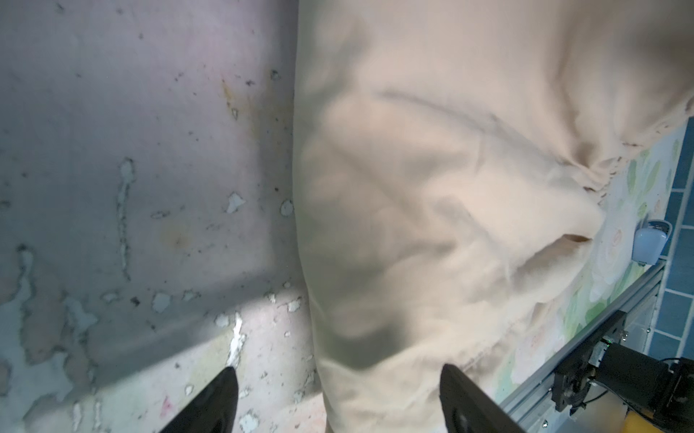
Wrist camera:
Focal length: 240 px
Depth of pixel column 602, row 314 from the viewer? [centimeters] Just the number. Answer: 38.0
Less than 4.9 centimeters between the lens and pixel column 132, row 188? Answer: No.
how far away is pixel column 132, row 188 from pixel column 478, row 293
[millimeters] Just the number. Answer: 154
